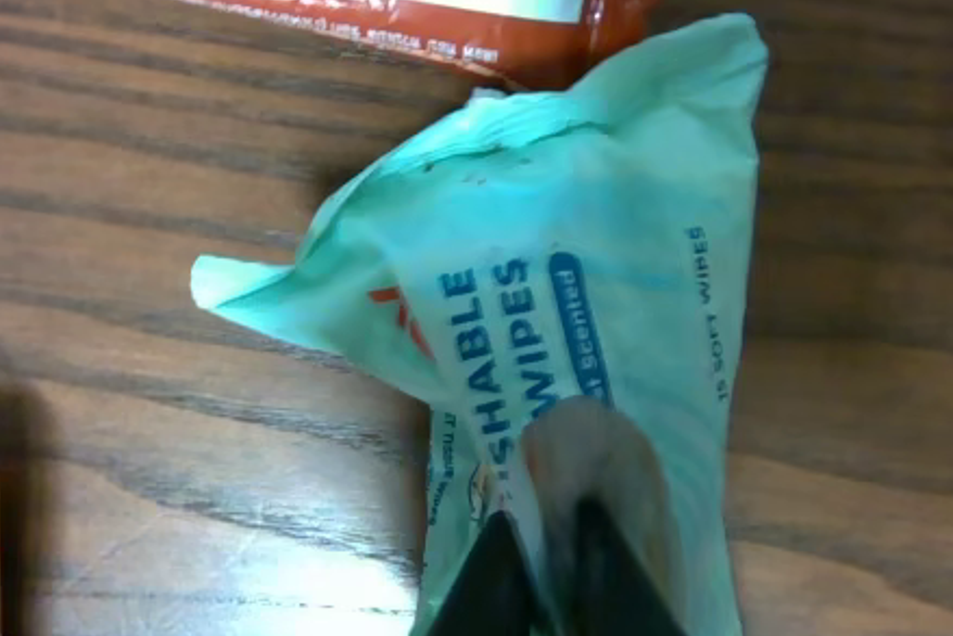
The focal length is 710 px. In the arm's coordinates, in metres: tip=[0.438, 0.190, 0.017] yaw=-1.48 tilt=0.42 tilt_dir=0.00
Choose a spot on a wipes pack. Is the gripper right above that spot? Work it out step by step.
Wipes pack: at (517, 274)
Going straight down, the gripper lands at: (530, 572)
Offset right in the picture ≈ -0.001 m
Offset up in the picture ≈ 0.040 m
Picture right, in the arm's axes = (cos(yaw), sin(yaw)) = (cos(-1.48), sin(-1.48)) = (0.091, -0.996)
Picture up, in the arm's axes = (-sin(yaw), cos(yaw)) = (0.996, 0.091)
Move = offset right × picture right + offset up × picture up = -0.001 × (0.091, -0.996) + 0.040 × (0.996, 0.091) = (0.040, 0.005) m
Goal = tip + move = (0.438, 0.190) + (0.040, 0.005) = (0.478, 0.195) m
Length of the move = √(0.040² + 0.005²) = 0.040 m
Lined up (within 0.02 m)? 0.040 ≥ 0.02, so no
